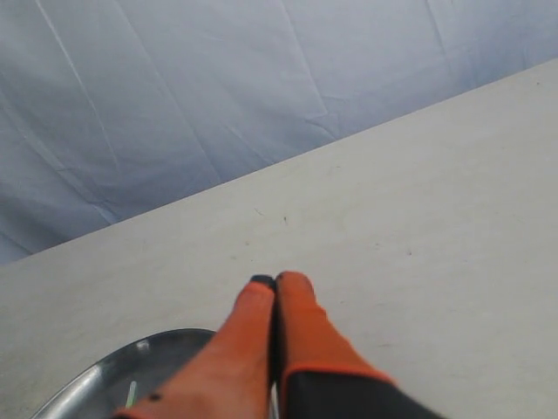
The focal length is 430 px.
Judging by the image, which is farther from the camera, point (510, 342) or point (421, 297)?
point (421, 297)

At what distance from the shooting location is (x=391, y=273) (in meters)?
0.377

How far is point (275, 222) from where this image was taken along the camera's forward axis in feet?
1.733

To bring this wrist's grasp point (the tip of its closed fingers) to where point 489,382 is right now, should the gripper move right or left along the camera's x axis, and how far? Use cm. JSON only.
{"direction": "right", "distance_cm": 13.1}

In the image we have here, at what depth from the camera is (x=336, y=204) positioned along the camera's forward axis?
506mm

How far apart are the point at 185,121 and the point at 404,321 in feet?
1.807

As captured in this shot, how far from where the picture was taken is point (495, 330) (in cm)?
29.5

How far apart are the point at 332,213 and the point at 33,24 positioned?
1.885 ft

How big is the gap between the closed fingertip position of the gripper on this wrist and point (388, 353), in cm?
22.6

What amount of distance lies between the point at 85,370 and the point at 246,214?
0.258 meters

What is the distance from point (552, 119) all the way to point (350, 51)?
1.062 ft

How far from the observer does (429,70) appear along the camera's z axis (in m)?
0.708

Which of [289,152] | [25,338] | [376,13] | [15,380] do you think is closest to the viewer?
[15,380]

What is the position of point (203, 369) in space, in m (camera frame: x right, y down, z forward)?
(-0.012, 0.029, 0.071)

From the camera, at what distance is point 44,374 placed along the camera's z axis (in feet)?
1.514

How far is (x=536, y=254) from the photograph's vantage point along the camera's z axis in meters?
0.333

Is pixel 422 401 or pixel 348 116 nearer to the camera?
pixel 422 401

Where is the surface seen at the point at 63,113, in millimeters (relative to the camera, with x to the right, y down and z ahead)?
(-379, -138, 765)

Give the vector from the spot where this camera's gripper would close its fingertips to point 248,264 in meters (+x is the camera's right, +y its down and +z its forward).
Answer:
(-0.033, 0.050, 0.357)

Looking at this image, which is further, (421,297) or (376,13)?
(376,13)

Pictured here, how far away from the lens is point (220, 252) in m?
0.521

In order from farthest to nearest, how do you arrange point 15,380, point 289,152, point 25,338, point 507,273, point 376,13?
point 289,152 > point 376,13 > point 25,338 > point 15,380 > point 507,273

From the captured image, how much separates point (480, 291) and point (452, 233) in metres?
0.074

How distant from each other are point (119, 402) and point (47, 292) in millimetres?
311

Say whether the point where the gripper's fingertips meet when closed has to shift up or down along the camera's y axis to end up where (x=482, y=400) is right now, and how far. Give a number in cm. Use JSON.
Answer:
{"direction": "down", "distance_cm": 9.4}

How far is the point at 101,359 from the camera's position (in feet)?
1.358

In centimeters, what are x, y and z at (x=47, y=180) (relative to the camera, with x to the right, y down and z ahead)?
(-44.2, -2.1, 83.2)
